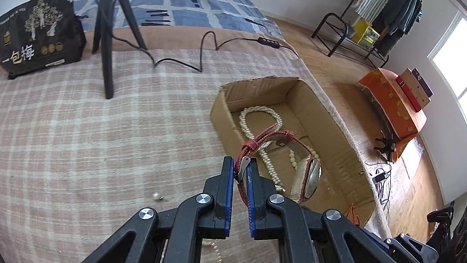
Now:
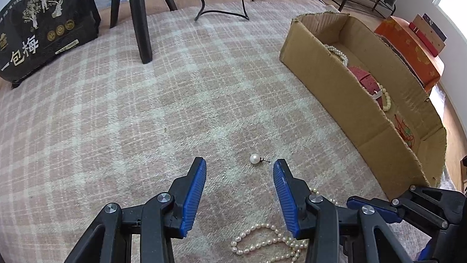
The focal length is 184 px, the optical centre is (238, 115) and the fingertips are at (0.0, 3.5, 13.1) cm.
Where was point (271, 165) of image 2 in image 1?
[168, 203]
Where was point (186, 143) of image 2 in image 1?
[116, 172]
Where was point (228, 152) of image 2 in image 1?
[140, 186]
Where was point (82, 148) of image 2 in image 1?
[52, 155]
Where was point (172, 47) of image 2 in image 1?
[129, 89]
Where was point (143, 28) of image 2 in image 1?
[108, 69]
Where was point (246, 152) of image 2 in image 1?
[153, 190]
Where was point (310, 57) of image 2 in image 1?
[224, 125]
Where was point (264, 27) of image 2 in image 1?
[212, 81]
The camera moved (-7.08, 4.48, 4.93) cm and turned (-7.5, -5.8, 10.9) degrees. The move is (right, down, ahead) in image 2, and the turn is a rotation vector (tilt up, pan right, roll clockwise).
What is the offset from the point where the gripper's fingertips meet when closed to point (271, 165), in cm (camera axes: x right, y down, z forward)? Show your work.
Match in image 1: (168, 203)
Lens distortion: too large to triangulate
Depth ≈ 15.1 cm
Right of the camera ≈ 2.9 cm
Down from the camera ≈ 4.2 cm
Offset = (right, down, depth) − fingertips = (2.9, 4.2, 15.1) − (0.0, 3.5, 13.1) = (2.9, 0.7, 2.0) cm
Would closing now pinch that exact spot? no
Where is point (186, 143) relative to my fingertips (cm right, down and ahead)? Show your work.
Match in image 1: (116, 172)
Lens distortion: too large to triangulate
Depth ≈ 14.9 cm
Right of the camera = (x − centre x) × depth ÷ focal length = (186 − 238) × 14.9 ÷ 184 = -4.2 cm
Down from the camera = (y − centre y) × depth ÷ focal length = (143 − 115) × 14.9 ÷ 184 = 2.3 cm
Offset = (right, down, depth) − fingertips = (-4.2, 2.3, 14.9) − (0.0, 3.5, 13.1) = (-4.2, -1.2, 1.8) cm
Would closing now pinch that exact spot? no
